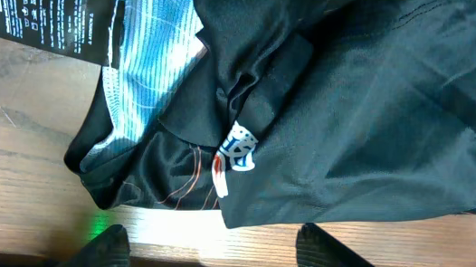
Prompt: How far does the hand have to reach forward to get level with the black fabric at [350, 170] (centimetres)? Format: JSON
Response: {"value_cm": 5.7}

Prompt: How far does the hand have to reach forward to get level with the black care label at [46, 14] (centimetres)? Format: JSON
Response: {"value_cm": 6.2}

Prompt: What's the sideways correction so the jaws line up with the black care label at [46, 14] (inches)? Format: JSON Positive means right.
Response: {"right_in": -2.7}

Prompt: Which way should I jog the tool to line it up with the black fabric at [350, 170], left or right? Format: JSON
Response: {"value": "right"}

